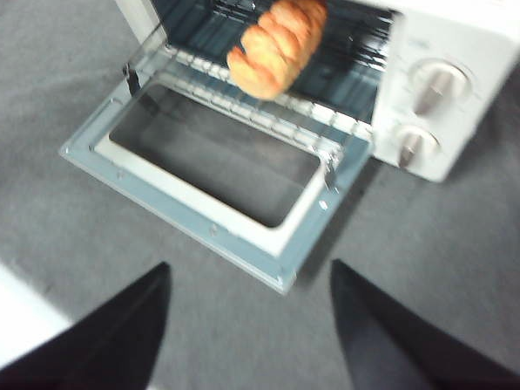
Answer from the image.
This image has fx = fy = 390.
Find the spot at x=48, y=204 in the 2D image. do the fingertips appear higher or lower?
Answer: Lower.
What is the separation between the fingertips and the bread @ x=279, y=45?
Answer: Approximately 25.9 cm.
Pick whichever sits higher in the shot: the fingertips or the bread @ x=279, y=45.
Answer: The bread @ x=279, y=45.
